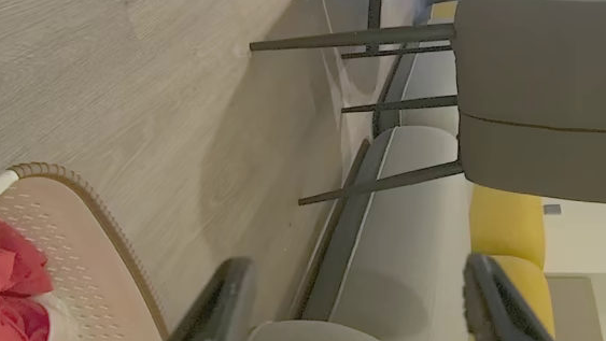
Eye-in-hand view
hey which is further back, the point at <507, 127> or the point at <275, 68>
the point at <275, 68>
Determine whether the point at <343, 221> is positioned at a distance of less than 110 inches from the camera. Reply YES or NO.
YES
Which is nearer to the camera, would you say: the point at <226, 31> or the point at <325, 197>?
the point at <226, 31>
